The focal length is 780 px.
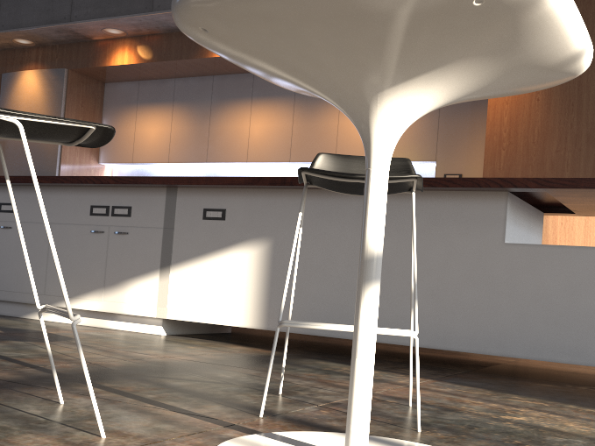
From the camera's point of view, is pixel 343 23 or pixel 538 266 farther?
pixel 538 266

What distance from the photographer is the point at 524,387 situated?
3.40 meters

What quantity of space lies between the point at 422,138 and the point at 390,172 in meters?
4.40

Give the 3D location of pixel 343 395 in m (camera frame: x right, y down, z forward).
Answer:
(0.16, 0.61, 2.72)

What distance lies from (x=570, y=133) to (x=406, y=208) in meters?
2.30

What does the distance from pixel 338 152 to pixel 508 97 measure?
1.79 metres

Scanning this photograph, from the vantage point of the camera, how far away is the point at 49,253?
5214 mm

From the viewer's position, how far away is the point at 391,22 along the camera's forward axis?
4.69 ft

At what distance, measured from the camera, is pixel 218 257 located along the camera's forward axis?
4.57 metres

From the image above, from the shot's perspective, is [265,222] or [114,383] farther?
[265,222]

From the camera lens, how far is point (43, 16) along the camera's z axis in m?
7.79

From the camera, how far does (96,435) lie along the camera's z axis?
5.76ft

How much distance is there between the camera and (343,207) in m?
4.21

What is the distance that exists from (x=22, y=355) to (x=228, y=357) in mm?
965

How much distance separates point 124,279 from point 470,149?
10.7 ft

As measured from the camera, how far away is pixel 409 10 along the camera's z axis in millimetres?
1391

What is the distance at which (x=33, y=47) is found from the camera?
8.53 meters

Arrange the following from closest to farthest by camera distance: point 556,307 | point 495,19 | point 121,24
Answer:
point 495,19 → point 556,307 → point 121,24

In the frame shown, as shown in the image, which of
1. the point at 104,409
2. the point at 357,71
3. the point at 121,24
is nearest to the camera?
the point at 357,71

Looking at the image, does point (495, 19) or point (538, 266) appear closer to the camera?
point (495, 19)

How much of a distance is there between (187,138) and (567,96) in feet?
12.8

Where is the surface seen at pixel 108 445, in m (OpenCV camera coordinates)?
(-0.41, 0.48, 1.67)

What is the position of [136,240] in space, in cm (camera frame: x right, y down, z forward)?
(-101, 11, 487)
